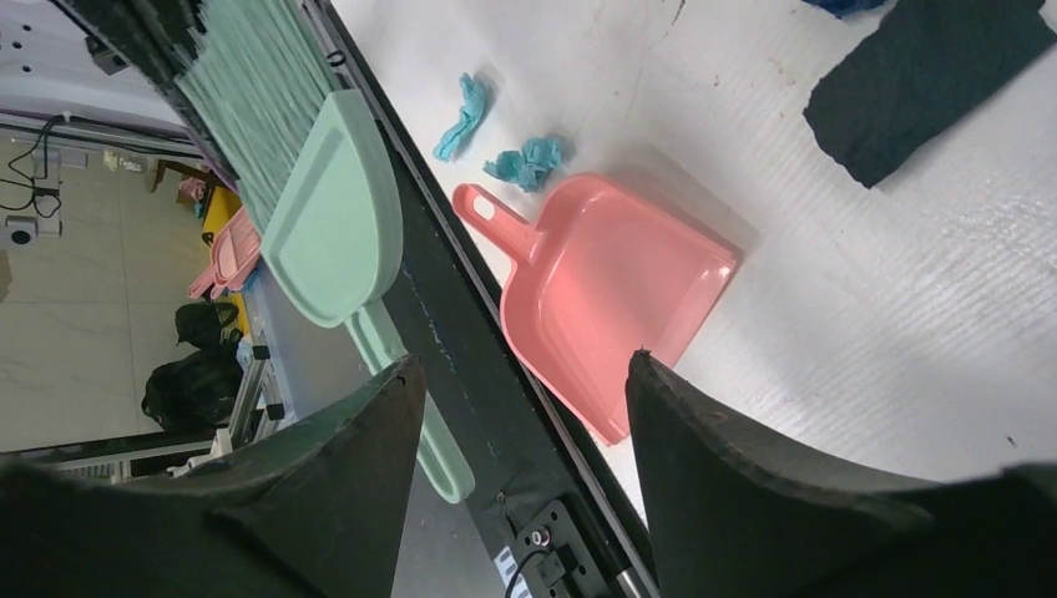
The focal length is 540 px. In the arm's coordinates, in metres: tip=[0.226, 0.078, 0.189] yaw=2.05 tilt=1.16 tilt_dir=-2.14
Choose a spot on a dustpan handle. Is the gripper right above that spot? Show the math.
Dustpan handle: at (504, 229)
Spot straight below the gripper: (794, 347)
Offset right in the image ≈ -0.191 m
Offset up in the image ≈ 0.080 m
Image right, in the arm's axes = (cos(yaw), sin(yaw)) = (cos(2.05), sin(2.05)) = (-0.461, 0.887)
Image up, in the arm's axes = (-sin(yaw), cos(yaw)) = (-0.887, -0.461)
Move = offset right · image right + offset up · image up = -0.191 · (-0.461, 0.887) + 0.080 · (-0.887, -0.461) = (0.017, -0.206) m
Goal = tip + move = (0.226, 0.078) + (0.017, -0.206) = (0.243, -0.128) m
Length of the move = √(0.017² + (-0.206)²) = 0.207 m
Lined up (within 0.02 m)? 0.207 ≥ 0.02, so no
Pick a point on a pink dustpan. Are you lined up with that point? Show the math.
Pink dustpan: at (618, 274)
Spot straight below the gripper: (794, 347)
Offset right in the image ≈ -0.109 m
Offset up in the image ≈ 0.043 m
Image right, in the arm's axes = (cos(yaw), sin(yaw)) = (cos(2.05), sin(2.05)) = (-0.461, 0.887)
Image up, in the arm's axes = (-sin(yaw), cos(yaw)) = (-0.887, -0.461)
Move = offset right · image right + offset up · image up = -0.109 · (-0.461, 0.887) + 0.043 · (-0.887, -0.461) = (0.012, -0.117) m
Goal = tip + move = (0.226, 0.078) + (0.012, -0.117) = (0.238, -0.039) m
Length of the move = √(0.012² + (-0.117)²) = 0.118 m
Lined up (within 0.02 m)? 0.118 ≥ 0.02, so no
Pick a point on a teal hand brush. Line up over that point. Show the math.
Teal hand brush: at (292, 127)
Spot straight below the gripper: (794, 347)
Offset right in the image ≈ -0.074 m
Offset up in the image ≈ 0.079 m
Image right, in the arm's axes = (cos(yaw), sin(yaw)) = (cos(2.05), sin(2.05)) = (-0.461, 0.887)
Image up, in the arm's axes = (-sin(yaw), cos(yaw)) = (-0.887, -0.461)
Move = offset right · image right + offset up · image up = -0.074 · (-0.461, 0.887) + 0.079 · (-0.887, -0.461) = (-0.036, -0.102) m
Goal = tip + move = (0.226, 0.078) + (-0.036, -0.102) = (0.190, -0.024) m
Length of the move = √((-0.036)² + (-0.102)²) = 0.108 m
Lined up before moving (within 0.02 m)? 0.108 ≥ 0.02, so no
